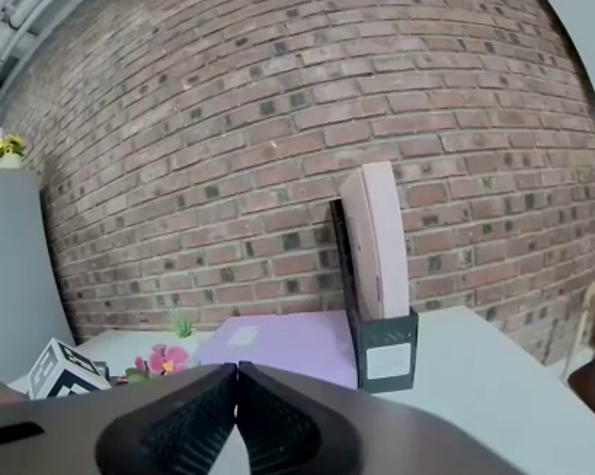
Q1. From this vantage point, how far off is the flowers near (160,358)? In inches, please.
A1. Approx. 8.7 inches

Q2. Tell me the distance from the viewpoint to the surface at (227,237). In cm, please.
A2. Approx. 57.4 centimeters

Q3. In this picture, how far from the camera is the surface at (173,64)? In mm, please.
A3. Approx. 534 millimeters

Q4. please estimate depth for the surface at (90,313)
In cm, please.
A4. Approx. 63.5 centimeters

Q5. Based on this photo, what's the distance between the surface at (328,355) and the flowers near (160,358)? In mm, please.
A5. Approx. 274 millimeters

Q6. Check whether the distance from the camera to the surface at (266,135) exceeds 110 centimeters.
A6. Nope

